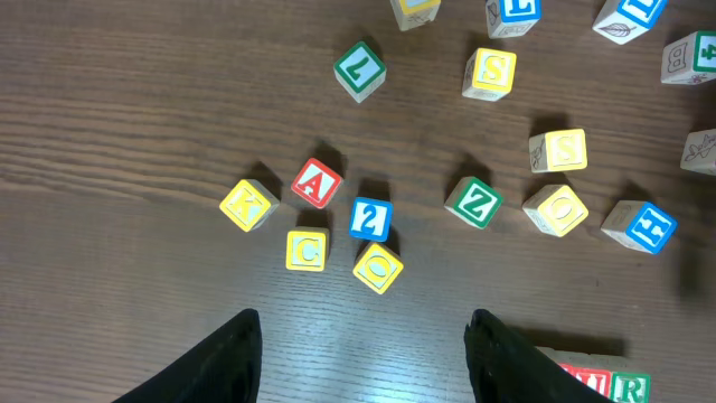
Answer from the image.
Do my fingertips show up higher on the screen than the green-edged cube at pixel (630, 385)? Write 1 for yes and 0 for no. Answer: 1
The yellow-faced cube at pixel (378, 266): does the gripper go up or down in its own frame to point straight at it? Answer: down
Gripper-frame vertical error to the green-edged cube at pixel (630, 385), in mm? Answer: 179 millimetres down
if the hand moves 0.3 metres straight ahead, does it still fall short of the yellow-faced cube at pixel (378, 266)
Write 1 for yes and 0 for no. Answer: 0
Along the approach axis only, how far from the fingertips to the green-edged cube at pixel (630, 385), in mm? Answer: approx. 118 millimetres
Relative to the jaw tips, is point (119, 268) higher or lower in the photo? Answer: higher
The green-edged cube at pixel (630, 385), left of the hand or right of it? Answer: right
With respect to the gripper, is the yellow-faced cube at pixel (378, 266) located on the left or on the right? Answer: right
